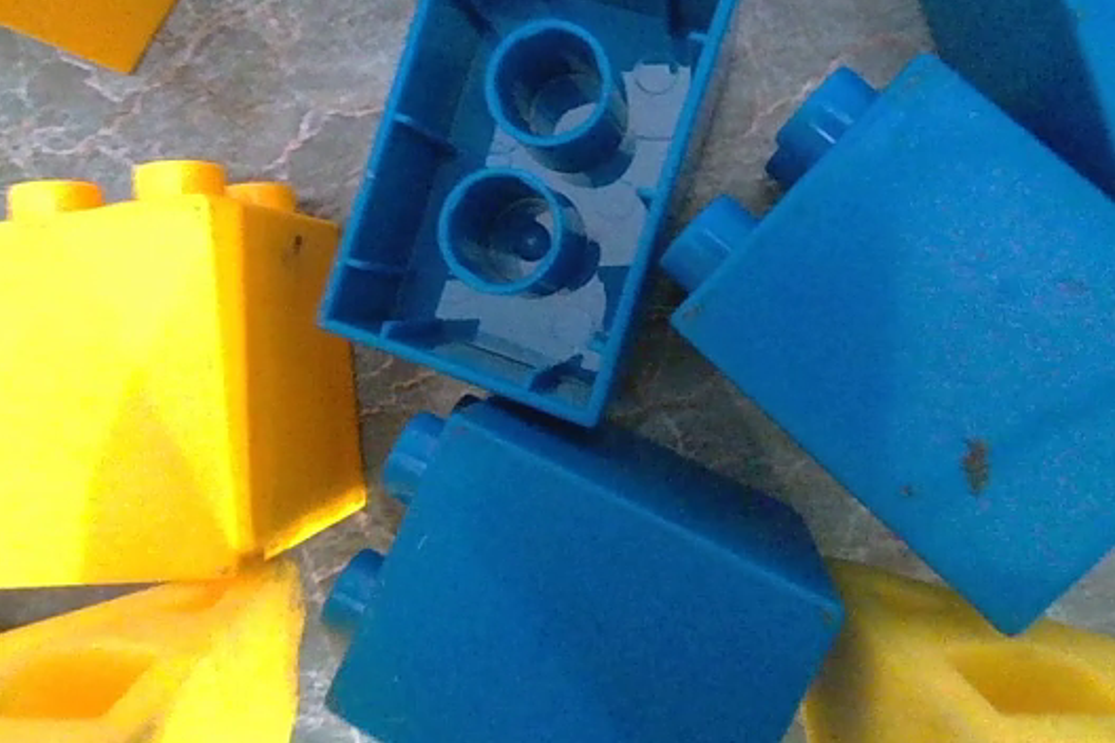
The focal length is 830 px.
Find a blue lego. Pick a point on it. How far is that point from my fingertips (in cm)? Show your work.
Where the fingertips would meet: pixel (548, 598), depth ≈ 9.3 cm
Blue lego: pixel (579, 632), depth ≈ 7.3 cm
Ahead = object depth - fingertip depth = 7.3 - 9.3 = -2.0 cm
Right of the fingertips ≈ 0.3 cm
Down from the fingertips ≈ -0.5 cm
Straight-line distance = sqrt(ahead^2 + right^2 + down^2) = sqrt((-2.0)^2 + 0.3^2 + (-0.5)^2) = 2.1 cm
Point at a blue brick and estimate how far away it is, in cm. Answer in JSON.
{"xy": [579, 579], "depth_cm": 7.3}
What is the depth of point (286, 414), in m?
0.09
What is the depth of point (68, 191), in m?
0.09
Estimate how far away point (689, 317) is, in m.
0.07
